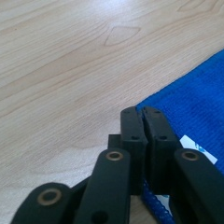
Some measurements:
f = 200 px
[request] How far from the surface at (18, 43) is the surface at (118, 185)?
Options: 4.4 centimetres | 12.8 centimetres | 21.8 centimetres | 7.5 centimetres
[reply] 12.8 centimetres
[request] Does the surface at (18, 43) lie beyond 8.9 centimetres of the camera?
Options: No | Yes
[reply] Yes
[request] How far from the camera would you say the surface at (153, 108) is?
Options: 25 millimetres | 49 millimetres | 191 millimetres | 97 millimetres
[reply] 97 millimetres
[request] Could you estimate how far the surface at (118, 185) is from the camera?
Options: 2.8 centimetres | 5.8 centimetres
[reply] 5.8 centimetres
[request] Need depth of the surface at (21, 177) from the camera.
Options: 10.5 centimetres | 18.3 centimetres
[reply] 10.5 centimetres
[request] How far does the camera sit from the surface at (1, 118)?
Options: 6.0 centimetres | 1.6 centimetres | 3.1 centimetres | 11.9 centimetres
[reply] 11.9 centimetres
